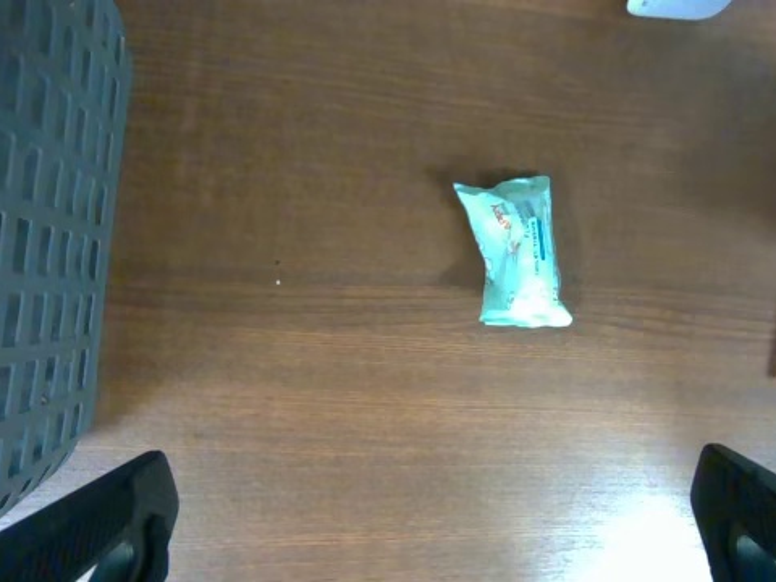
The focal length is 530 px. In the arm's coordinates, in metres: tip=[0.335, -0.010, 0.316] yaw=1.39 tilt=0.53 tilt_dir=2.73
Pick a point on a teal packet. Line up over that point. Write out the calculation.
Teal packet: pixel (510, 209)
Where the gripper would land: (382, 357)
Error right in the picture ~ 0.093 m
Error up in the picture ~ 0.115 m
Picture right, in the arm's axes = (cos(yaw), sin(yaw)) = (cos(1.39), sin(1.39)) = (0.180, 0.984)
Picture up, in the arm's axes = (-sin(yaw), cos(yaw)) = (-0.984, 0.180)
Move = error right * picture right + error up * picture up = 0.093 * (0.180, 0.984) + 0.115 * (-0.984, 0.180) = (-0.096, 0.112) m
Goal = tip + move = (0.335, -0.010) + (-0.096, 0.112) = (0.239, 0.102) m
Length of the move = sqrt((-0.096)**2 + 0.112**2) = 0.148 m
Lined up before the move (within 0.02 m)? 0.148 >= 0.02, so no
